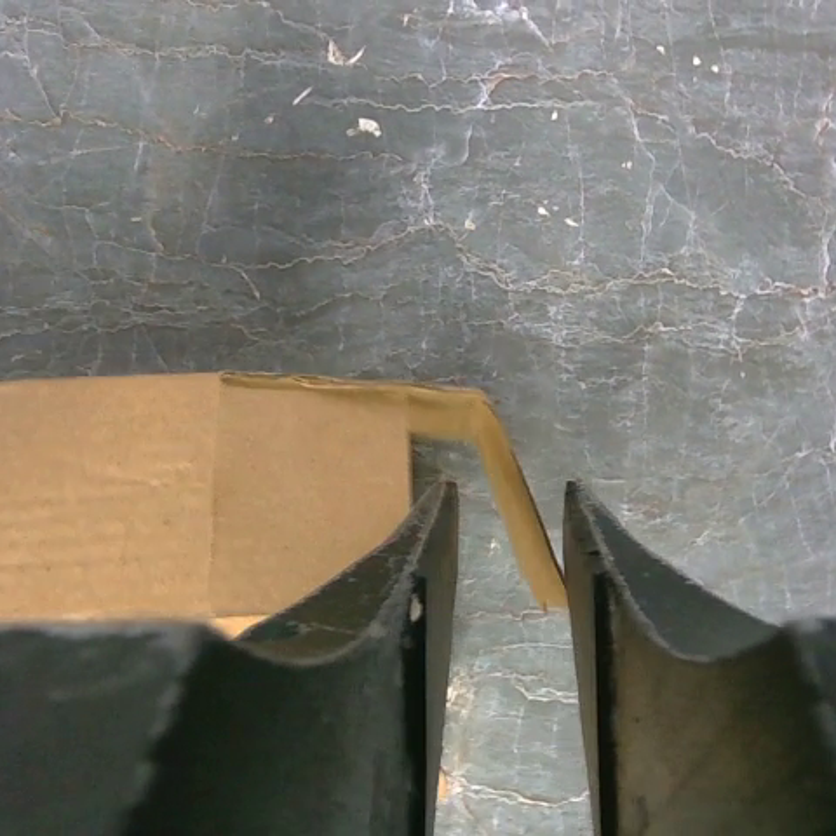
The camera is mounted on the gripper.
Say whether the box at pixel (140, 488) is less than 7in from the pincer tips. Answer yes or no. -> yes
